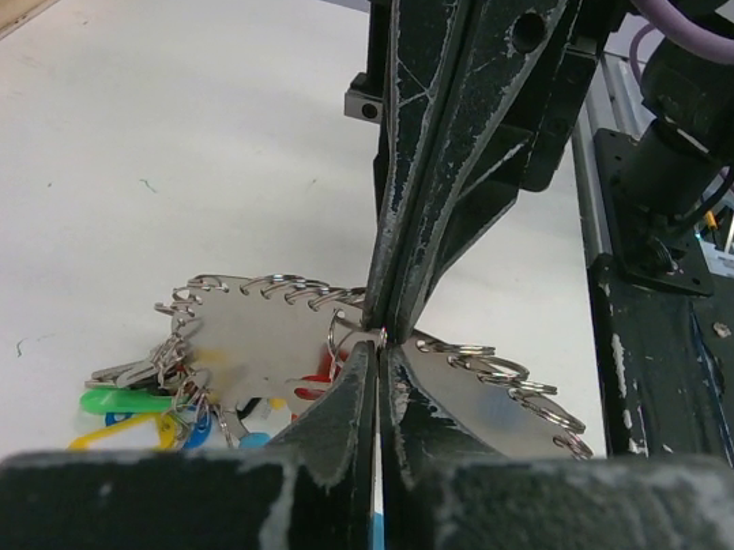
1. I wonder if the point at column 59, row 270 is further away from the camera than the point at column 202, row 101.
No.
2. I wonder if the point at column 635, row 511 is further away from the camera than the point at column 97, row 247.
No.
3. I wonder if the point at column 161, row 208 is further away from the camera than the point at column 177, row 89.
No.
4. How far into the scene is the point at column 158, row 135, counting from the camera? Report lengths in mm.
~394 millimeters.
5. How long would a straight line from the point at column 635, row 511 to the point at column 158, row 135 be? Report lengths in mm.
~418 millimeters.
